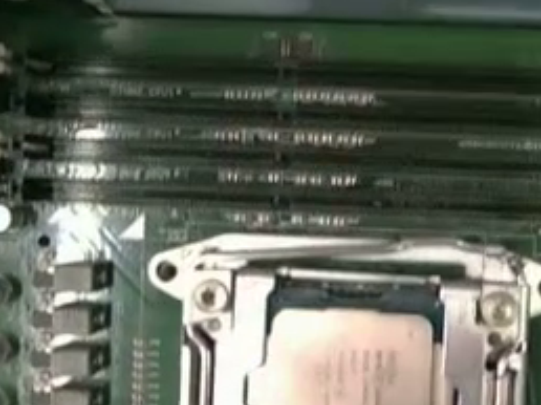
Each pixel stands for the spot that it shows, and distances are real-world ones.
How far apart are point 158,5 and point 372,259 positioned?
0.265 feet

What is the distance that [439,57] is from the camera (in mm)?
200

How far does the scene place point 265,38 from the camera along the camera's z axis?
0.681 feet

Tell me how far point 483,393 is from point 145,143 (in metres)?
0.102

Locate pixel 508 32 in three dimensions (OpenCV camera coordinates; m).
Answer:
(0.058, -0.041, 0.197)

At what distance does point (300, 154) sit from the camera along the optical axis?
0.670ft

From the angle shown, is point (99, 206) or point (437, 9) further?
point (99, 206)

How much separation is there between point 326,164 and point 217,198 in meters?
0.028

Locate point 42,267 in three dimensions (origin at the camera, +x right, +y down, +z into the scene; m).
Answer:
(-0.057, 0.016, 0.215)

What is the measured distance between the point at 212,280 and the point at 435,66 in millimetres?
74

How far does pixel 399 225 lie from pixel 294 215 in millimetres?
26

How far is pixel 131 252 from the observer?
0.212 metres

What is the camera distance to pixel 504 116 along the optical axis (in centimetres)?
19.7

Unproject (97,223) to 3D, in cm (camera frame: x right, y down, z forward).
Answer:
(-4.3, 0.5, 21.3)

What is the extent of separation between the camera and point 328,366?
19.7cm

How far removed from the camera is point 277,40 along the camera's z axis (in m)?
0.207

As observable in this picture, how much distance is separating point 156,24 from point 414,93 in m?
0.066

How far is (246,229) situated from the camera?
0.207 metres

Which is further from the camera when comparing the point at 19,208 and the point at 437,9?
the point at 19,208

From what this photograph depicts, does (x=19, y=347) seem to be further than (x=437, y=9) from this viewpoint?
Yes

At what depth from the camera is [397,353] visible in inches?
7.68
